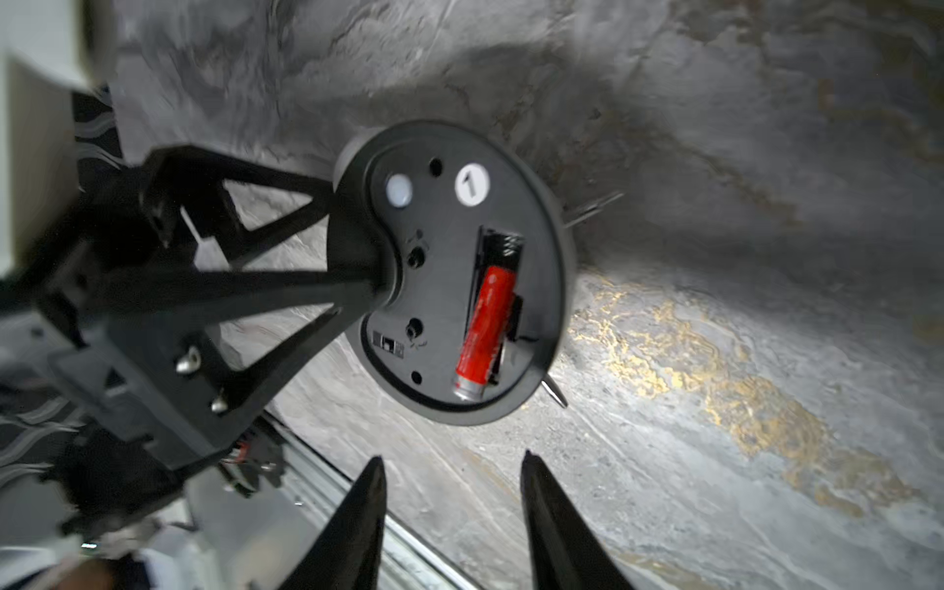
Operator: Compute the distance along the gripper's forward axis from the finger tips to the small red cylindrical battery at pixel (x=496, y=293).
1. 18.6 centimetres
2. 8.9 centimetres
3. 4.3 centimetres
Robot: 3. 4.3 centimetres
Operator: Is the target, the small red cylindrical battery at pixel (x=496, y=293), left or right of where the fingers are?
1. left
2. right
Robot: 2. right
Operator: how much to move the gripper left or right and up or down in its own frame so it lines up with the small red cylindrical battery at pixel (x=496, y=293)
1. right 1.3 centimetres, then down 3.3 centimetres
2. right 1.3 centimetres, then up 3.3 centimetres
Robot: 2. right 1.3 centimetres, then up 3.3 centimetres
